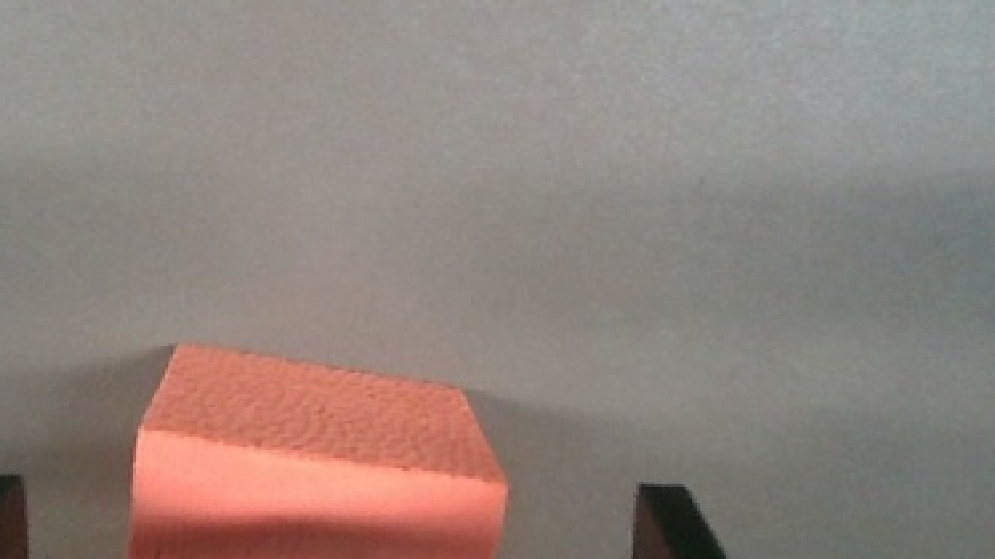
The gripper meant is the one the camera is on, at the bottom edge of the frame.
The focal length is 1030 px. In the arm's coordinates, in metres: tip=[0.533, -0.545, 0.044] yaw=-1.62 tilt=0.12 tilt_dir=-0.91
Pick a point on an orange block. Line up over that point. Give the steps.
Orange block: at (309, 448)
Where the gripper would land: (332, 542)
Gap right in the picture ≈ -0.003 m
Gap up in the picture ≈ 0.018 m
Picture right, in the arm's axes = (cos(yaw), sin(yaw)) = (cos(-1.62), sin(-1.62)) = (-0.049, -0.999)
Picture up, in the arm's axes = (-sin(yaw), cos(yaw)) = (0.999, -0.049)
Move = gap right · picture right + gap up · picture up = -0.003 · (-0.049, -0.999) + 0.018 · (0.999, -0.049) = (0.018, 0.002) m
New position = tip + move = (0.533, -0.545) + (0.018, 0.002) = (0.551, -0.543) m
Distance to move = √(0.018² + 0.002²) = 0.018 m
Lined up before the move (within 0.02 m)? 0.018 < 0.02, so yes
